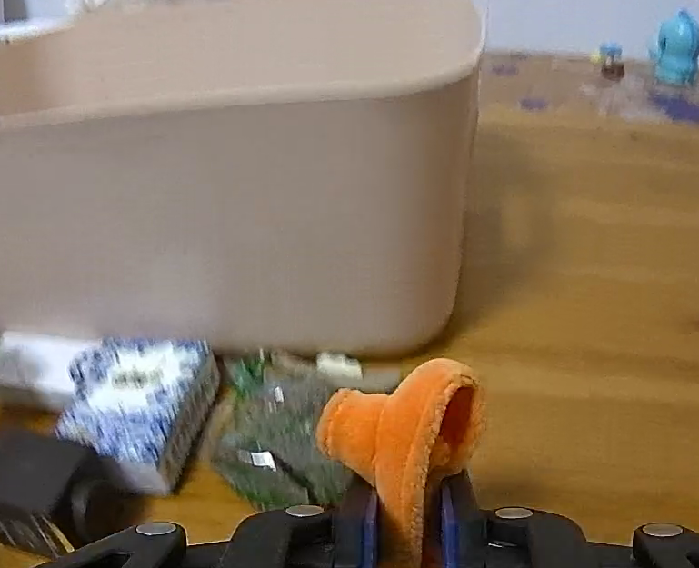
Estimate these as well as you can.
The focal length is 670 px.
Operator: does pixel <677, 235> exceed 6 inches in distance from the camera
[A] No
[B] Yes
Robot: [B] Yes
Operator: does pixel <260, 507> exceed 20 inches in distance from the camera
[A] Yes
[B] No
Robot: [B] No
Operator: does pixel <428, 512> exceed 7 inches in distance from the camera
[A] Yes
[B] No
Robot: [B] No
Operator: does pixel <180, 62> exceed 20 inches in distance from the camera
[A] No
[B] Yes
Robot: [A] No
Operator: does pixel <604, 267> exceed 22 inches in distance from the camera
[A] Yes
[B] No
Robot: [B] No
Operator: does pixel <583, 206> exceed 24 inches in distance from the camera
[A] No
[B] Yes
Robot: [A] No
